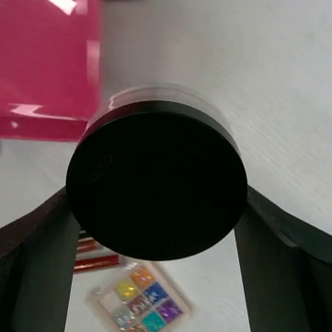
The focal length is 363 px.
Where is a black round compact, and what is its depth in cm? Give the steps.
Location: (156, 180)
Endpoints: (82, 137), (240, 216)
Apparent size = √((240 − 82)² + (216 − 137)²) = 177 px
Physical size ≈ 5.9 cm
Depth = focal length × physical size ÷ apparent size = 363 × 5.9 ÷ 177 = 12.1 cm
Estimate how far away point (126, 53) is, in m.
0.327
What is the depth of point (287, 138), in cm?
31.3
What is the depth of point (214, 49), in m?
0.318
